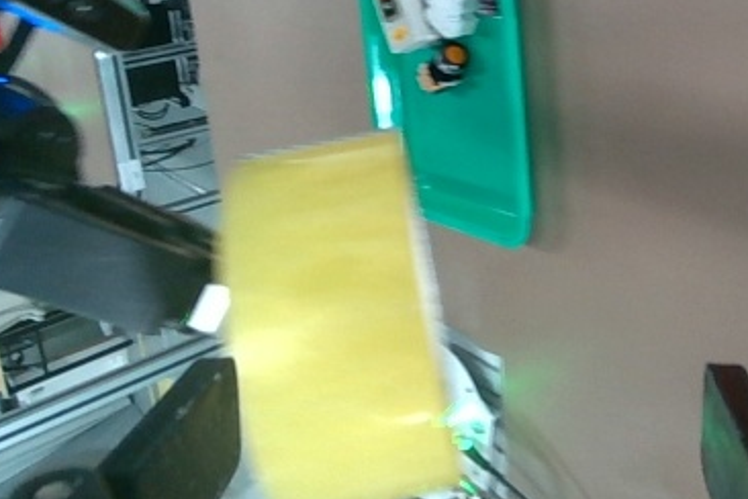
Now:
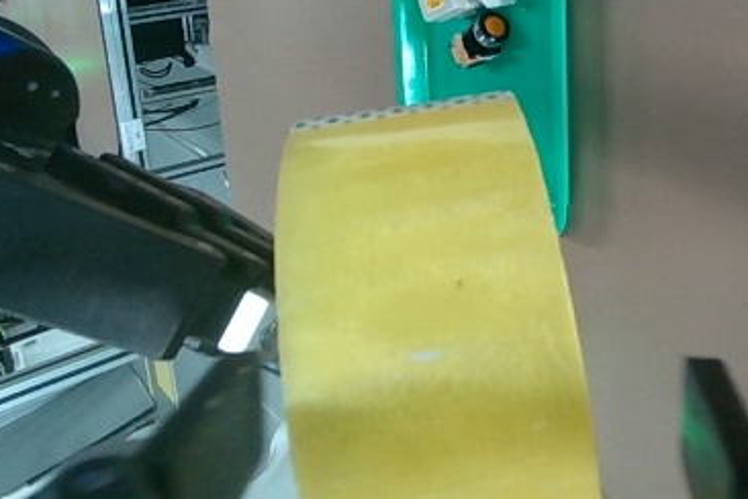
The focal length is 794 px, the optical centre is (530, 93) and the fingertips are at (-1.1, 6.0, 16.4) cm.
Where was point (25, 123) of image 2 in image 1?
[43, 164]
